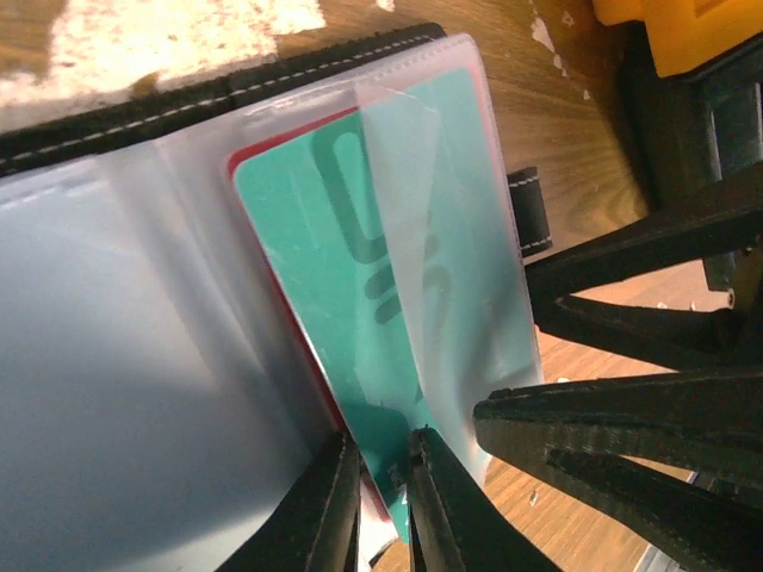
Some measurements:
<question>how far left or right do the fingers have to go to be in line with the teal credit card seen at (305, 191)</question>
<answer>1.2 cm left</answer>
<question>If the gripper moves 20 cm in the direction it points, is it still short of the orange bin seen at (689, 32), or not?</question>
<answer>no</answer>
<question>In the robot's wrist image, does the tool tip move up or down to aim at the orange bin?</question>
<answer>up</answer>
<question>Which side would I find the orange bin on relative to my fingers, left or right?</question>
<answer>right</answer>
